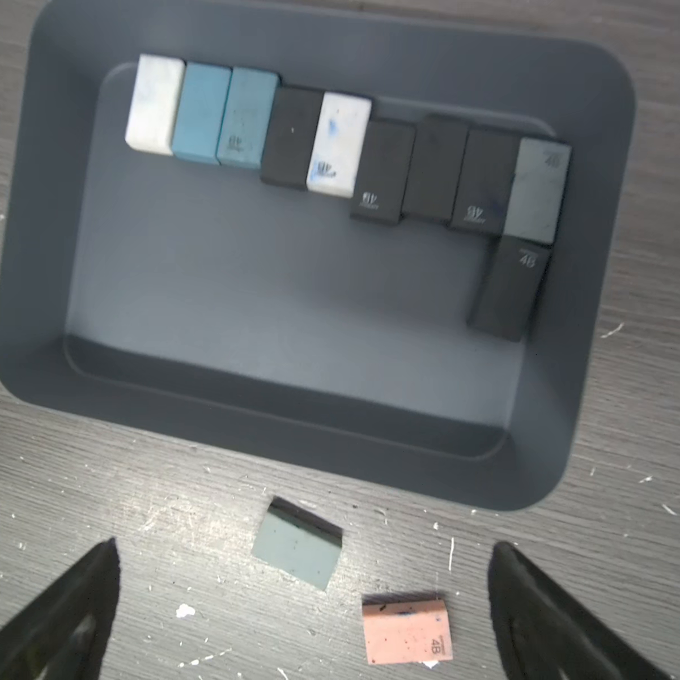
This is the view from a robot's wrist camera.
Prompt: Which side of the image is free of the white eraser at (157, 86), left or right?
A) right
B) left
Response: A

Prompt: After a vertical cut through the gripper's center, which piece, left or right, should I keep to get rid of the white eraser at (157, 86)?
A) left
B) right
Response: B

